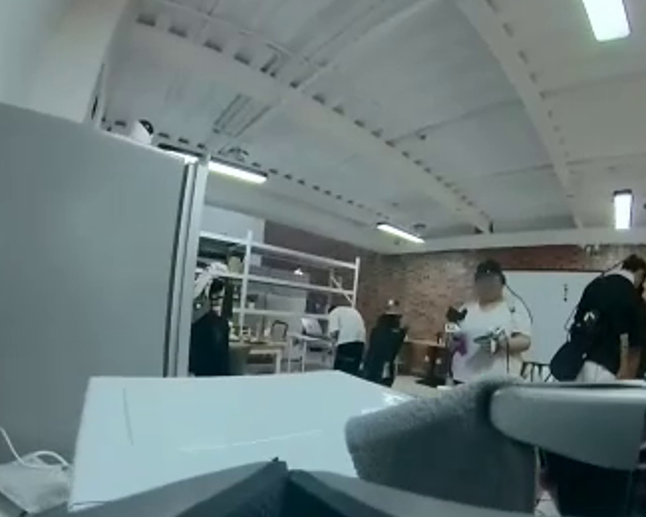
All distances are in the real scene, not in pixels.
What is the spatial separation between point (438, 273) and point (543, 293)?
3.354 meters

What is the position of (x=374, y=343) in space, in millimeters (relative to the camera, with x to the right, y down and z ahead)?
(776, 1224, 4262)

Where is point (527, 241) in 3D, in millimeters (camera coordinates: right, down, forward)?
(4396, -482, 5953)

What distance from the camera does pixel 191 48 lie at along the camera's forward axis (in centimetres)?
265.4

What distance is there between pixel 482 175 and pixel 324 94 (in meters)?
3.005

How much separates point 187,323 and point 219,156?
4.693 metres

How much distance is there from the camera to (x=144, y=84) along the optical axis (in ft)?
10.467

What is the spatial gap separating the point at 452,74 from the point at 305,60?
1.507 metres

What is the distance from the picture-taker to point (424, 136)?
13.459 feet

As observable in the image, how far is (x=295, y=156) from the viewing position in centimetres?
502.0

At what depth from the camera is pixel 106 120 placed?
12.539 feet

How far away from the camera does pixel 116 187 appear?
844 mm

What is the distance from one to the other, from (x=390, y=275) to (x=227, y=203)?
4101 millimetres

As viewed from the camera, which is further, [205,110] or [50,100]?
[205,110]

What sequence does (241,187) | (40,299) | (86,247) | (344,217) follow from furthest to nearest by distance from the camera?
(344,217), (241,187), (86,247), (40,299)

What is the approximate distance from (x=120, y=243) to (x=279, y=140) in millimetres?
4135

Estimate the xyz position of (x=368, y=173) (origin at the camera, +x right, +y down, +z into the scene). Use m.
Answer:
(0.821, -1.519, 5.395)

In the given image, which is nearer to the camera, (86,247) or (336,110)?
(86,247)

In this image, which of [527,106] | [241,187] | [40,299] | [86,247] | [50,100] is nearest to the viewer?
[40,299]

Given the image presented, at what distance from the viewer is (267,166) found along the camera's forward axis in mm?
5439

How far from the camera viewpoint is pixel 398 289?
7.141 meters

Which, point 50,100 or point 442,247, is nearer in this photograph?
point 50,100

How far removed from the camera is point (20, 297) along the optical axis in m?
0.603
